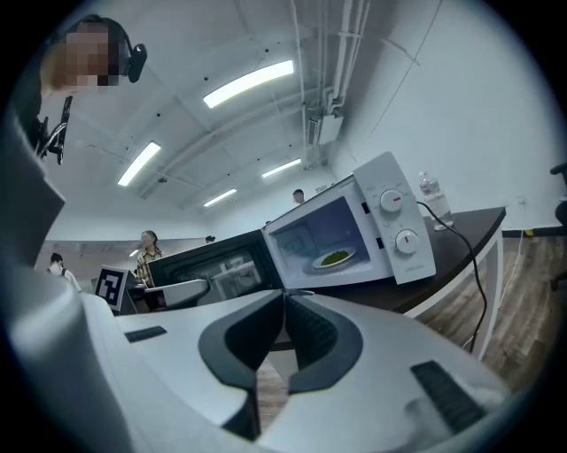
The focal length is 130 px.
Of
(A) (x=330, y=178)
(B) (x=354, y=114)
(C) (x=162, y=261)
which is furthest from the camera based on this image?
(A) (x=330, y=178)

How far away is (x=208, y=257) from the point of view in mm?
339

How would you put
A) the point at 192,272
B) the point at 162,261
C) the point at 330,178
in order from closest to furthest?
the point at 162,261 < the point at 192,272 < the point at 330,178

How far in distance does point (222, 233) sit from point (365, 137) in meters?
5.18

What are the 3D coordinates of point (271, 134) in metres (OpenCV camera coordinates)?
(-0.322, -2.285, 2.975)

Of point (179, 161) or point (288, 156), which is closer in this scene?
point (179, 161)

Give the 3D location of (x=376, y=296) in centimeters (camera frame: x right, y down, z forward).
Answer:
(19.0, 14.8, 22.3)

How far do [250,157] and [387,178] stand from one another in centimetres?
409.7

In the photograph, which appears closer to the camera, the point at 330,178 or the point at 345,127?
the point at 345,127

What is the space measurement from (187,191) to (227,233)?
2.00 m

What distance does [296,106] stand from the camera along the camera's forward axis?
89.81 inches

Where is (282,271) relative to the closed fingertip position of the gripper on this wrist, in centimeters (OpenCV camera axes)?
(-0.1, 10.6, 33.7)

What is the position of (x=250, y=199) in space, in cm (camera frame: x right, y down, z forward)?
(-126.2, -94.3, 482.2)

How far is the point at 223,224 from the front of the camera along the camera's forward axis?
15.826ft

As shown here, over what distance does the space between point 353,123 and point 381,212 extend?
3316 millimetres

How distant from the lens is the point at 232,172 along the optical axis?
12.843 ft

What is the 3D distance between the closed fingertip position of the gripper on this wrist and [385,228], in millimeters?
222

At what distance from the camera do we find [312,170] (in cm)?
472.8

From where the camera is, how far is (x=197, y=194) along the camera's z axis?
410.0 cm

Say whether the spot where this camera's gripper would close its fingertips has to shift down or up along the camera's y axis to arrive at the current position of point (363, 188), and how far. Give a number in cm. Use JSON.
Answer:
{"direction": "up", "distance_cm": 12.2}

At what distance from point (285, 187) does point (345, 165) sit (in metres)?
2.16

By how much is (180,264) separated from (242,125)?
3132mm

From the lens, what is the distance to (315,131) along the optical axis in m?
2.71

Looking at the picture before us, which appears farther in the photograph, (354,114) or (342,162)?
(342,162)

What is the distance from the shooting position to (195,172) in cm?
322.7

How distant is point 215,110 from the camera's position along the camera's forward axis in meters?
1.87

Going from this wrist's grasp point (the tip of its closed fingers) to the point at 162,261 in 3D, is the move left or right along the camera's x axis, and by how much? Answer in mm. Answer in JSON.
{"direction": "left", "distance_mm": 297}
